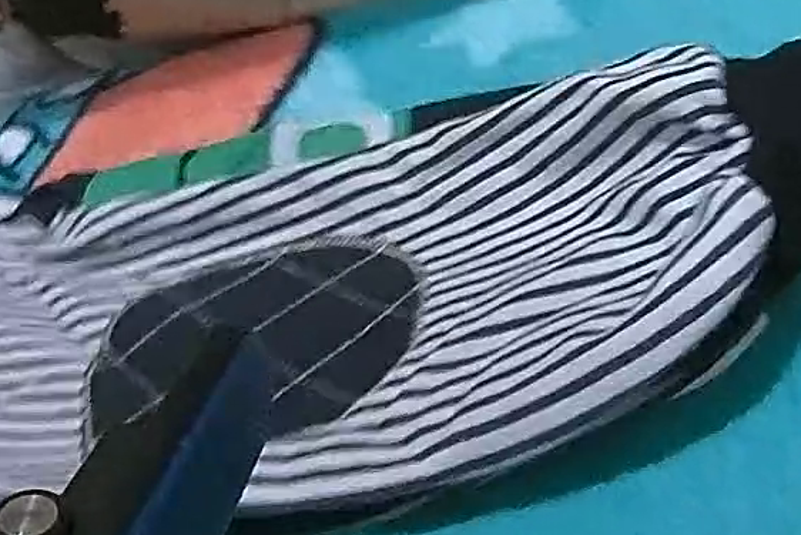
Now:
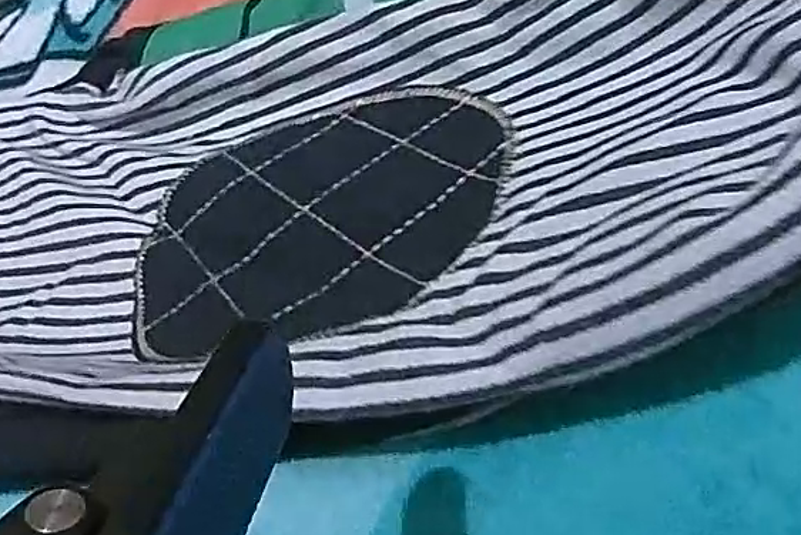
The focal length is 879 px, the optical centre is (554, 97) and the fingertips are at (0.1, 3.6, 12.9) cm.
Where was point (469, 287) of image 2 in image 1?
[394, 401]
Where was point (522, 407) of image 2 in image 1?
[441, 500]
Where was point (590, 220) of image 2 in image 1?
[495, 344]
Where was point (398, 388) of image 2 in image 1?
[337, 482]
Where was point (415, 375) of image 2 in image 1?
[350, 472]
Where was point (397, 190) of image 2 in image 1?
[324, 324]
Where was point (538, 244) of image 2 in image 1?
[451, 365]
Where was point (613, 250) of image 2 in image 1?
[515, 366]
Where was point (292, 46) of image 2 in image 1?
[225, 197]
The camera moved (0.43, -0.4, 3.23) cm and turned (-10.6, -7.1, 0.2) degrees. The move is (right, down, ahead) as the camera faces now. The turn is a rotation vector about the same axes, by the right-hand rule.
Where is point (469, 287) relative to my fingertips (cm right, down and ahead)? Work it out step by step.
Same point in image 1: (394, 401)
Lens distortion: too large to triangulate
Depth by eye ≈ 16.1 cm
Right of the camera = (x − centre x) × depth / focal length = (469 − 554) × 16.1 / 879 = -1.6 cm
Down from the camera = (y − centre y) × depth / focal length = (287 − 97) × 16.1 / 879 = 3.5 cm
From the fingertips = (right, down, depth) − fingertips = (-1.6, 3.5, 16.1) − (0.1, 3.6, 12.9) = (-1.7, -0.1, 3.2) cm
Between the fingers? no
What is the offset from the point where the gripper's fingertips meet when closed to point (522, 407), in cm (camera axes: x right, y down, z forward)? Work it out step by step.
Same point in image 1: (441, 500)
Lens distortion: too large to triangulate
Depth by eye ≈ 15.5 cm
Right of the camera ≈ -0.6 cm
Down from the camera ≈ 5.7 cm
From the fingertips = (right, down, depth) − fingertips = (-0.6, 5.7, 15.5) − (0.1, 3.6, 12.9) = (-0.7, 2.1, 2.6) cm
Between the fingers? no
